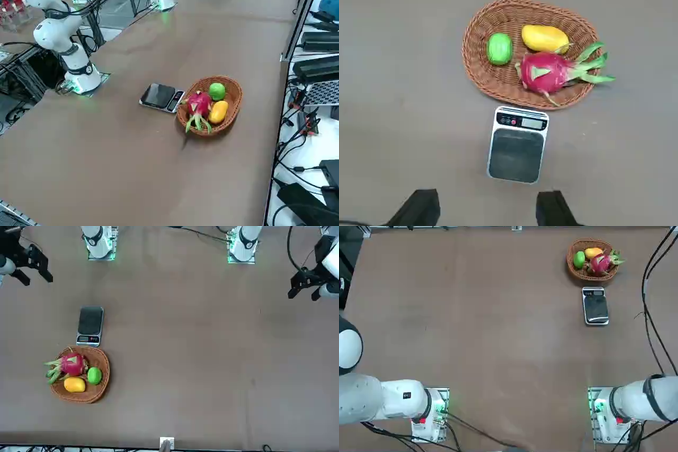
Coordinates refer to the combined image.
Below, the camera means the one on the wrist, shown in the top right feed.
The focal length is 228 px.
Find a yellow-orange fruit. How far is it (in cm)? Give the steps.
Pixel: (544, 38)
Endpoints: (522, 36), (569, 41)
Span in pixels = sqrt((569 - 522)^2 + (41 - 36)^2) = 47 px
Real span ≈ 11.4 cm
Depth = focal length * real span / span in pixels = 228 * 11.4 / 47 = 55.3 cm
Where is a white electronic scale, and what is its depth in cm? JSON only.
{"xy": [517, 145], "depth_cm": 62.2}
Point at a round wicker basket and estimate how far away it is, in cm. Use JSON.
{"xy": [486, 80], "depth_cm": 60.0}
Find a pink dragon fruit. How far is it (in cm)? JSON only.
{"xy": [544, 73], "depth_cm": 49.6}
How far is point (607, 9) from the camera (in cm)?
59.3
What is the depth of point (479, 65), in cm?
61.0
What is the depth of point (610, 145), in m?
0.638
